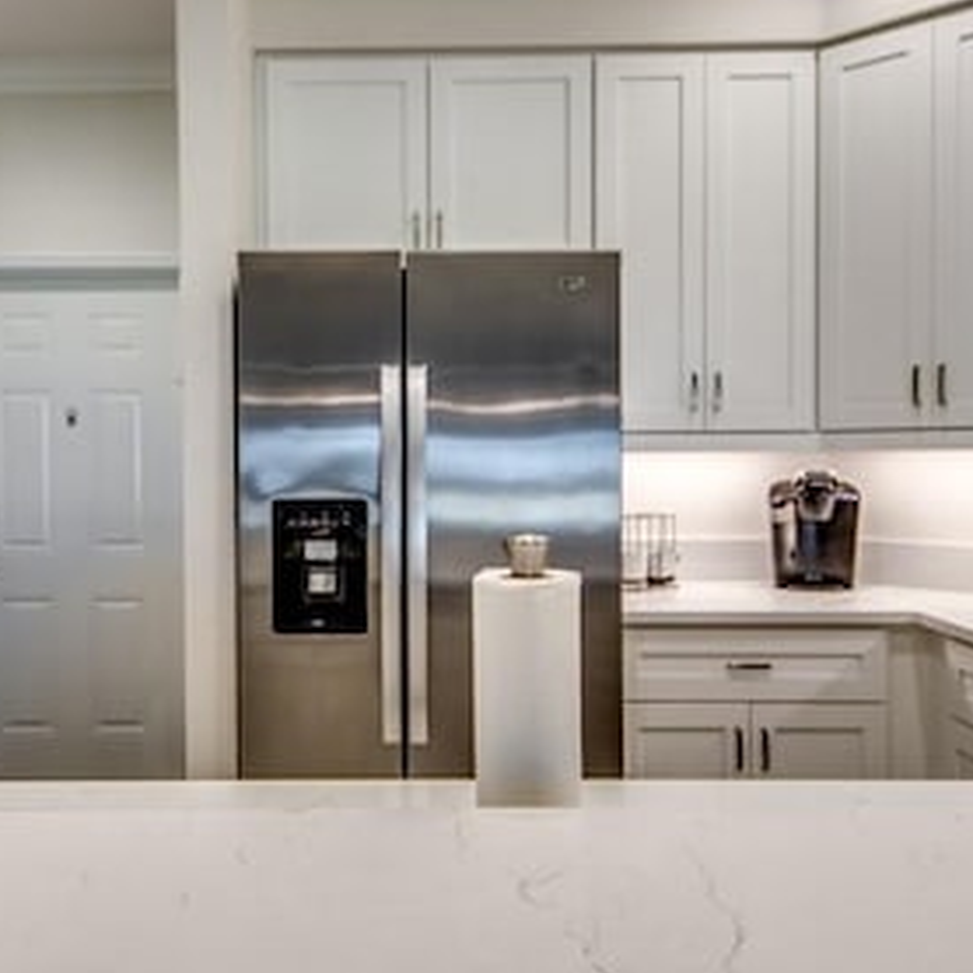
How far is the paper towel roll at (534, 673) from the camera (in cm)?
70.6
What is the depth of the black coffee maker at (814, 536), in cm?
296.9
